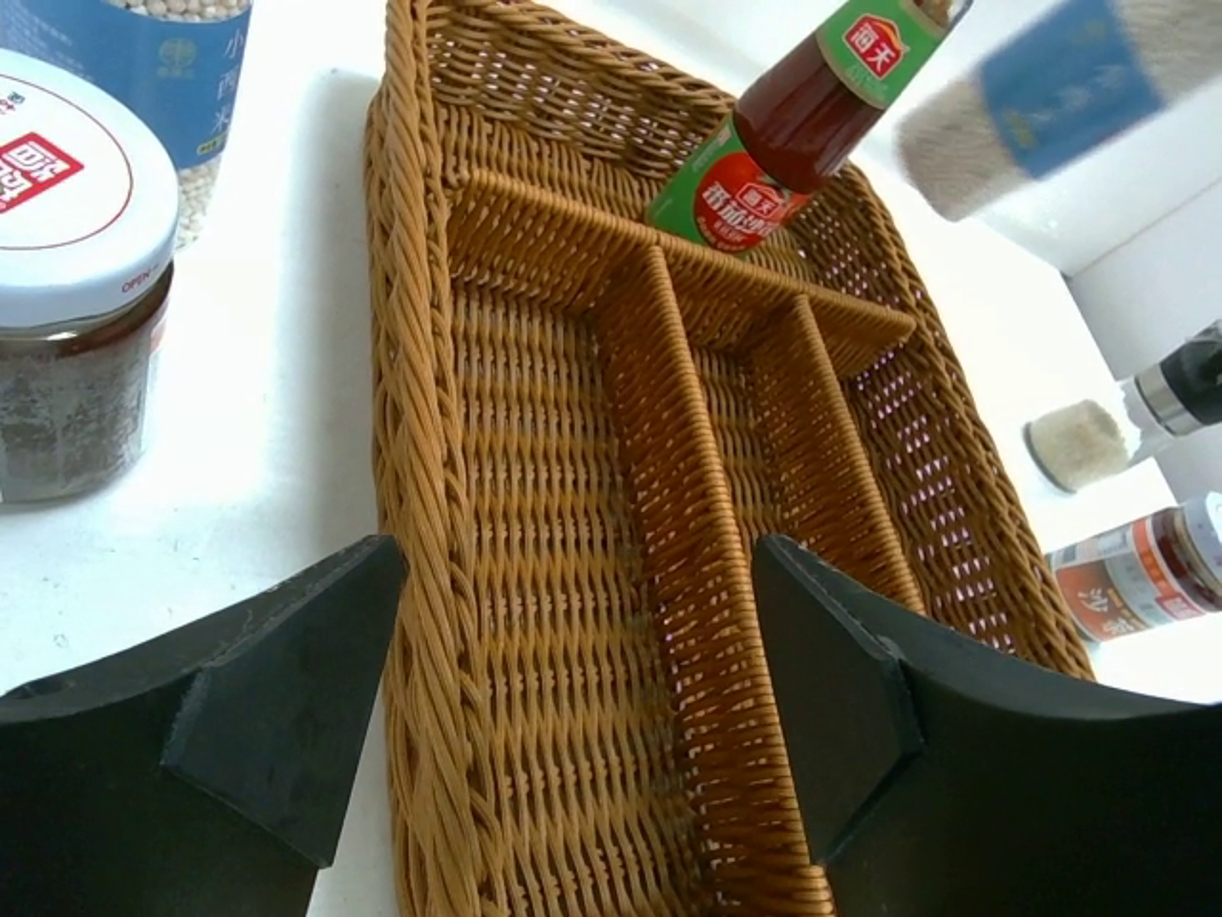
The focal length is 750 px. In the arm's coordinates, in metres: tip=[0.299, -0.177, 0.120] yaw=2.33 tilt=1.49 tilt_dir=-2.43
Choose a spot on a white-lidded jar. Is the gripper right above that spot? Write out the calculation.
White-lidded jar: at (86, 172)
Spot straight below the gripper: (473, 632)
Gap right in the image ≈ -0.106 m
Gap up in the image ≈ 0.060 m
Image right, in the arm's axes = (cos(yaw), sin(yaw)) = (cos(2.33), sin(2.33)) = (-0.688, 0.725)
Image up, in the arm's axes = (-sin(yaw), cos(yaw)) = (-0.725, -0.688)
Move = gap right × image right + gap up × image up = -0.106 × (-0.688, 0.725) + 0.060 × (-0.725, -0.688) = (0.029, -0.118) m
Target = tip + move = (0.299, -0.177) + (0.029, -0.118) = (0.328, -0.295) m
Distance to move = √(0.029² + (-0.118)²) = 0.122 m
Lined up (within 0.02 m)? 0.122 ≥ 0.02, so no
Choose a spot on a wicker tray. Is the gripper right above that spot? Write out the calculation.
Wicker tray: at (613, 400)
Spot straight below the gripper: (473, 632)
Gap right in the image ≈ 0.066 m
Gap up in the image ≈ 0.128 m
Image right, in the arm's axes = (cos(yaw), sin(yaw)) = (cos(2.33), sin(2.33)) = (-0.688, 0.725)
Image up, in the arm's axes = (-sin(yaw), cos(yaw)) = (-0.725, -0.688)
Move = gap right × image right + gap up × image up = 0.066 × (-0.688, 0.725) + 0.128 × (-0.725, -0.688) = (-0.138, -0.040) m
Target = tip + move = (0.299, -0.177) + (-0.138, -0.040) = (0.161, -0.217) m
Distance to move = √((-0.138)² + (-0.040)²) = 0.144 m
Lined up (within 0.02 m)? 0.144 ≥ 0.02, so no
